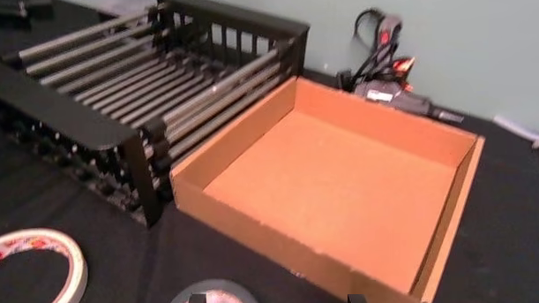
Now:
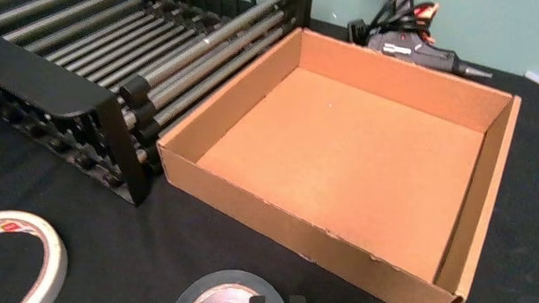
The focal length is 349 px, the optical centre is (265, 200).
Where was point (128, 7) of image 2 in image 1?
[144, 56]
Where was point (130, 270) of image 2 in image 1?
[142, 282]
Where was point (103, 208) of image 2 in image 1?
[119, 229]
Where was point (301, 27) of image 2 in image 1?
[296, 76]
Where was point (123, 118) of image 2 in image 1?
[144, 152]
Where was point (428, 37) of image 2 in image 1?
[407, 85]
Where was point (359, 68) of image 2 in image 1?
[346, 111]
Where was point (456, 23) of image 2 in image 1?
[431, 74]
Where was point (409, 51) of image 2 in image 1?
[390, 97]
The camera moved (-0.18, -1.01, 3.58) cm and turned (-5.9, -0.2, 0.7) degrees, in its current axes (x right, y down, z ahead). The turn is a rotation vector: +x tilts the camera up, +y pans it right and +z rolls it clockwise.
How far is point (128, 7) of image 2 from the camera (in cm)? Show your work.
In image 1: (144, 56)
Lens distortion: small
Without the rotation = (144, 56) rotated by (5.9, 0.2, -0.7) degrees = (137, 14)
Disparity in x = 137 − 128 = 9 px, too small to triangulate
Estimated depth ≈ 39.8 cm
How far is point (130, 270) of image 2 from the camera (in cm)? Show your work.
In image 1: (142, 282)
Lens distortion: small
Without the rotation = (142, 282) rotated by (5.9, 0.2, -0.7) degrees = (146, 246)
Disparity in y = 246 − 270 = -24 px
Pixels from centre = 246 − 200 = 46 px
Depth = (focal length × move down − pixels from centre × move ahead) / disparity = (349 × (-1.01) − 46 × 3.58) / (-24) = (-352.49 − 164.68) / (-24) = -517.17 / (-24) = 21.5 cm
